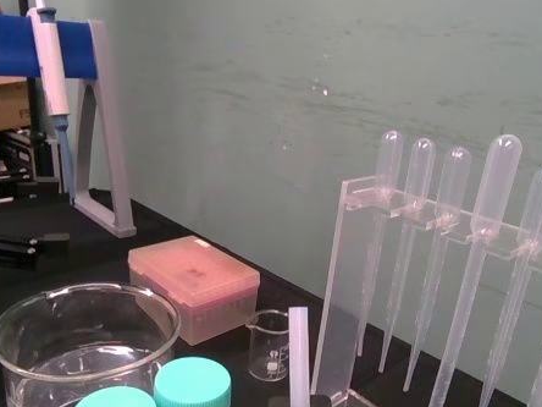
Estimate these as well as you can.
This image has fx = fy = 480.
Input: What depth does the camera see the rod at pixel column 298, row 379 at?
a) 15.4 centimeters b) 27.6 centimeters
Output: a)
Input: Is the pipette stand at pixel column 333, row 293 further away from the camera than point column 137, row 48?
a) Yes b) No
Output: b)
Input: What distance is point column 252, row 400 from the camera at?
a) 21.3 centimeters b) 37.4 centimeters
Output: b)
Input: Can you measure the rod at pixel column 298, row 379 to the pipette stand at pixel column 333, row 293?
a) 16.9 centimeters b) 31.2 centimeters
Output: a)
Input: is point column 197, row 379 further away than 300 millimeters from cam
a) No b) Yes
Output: a)
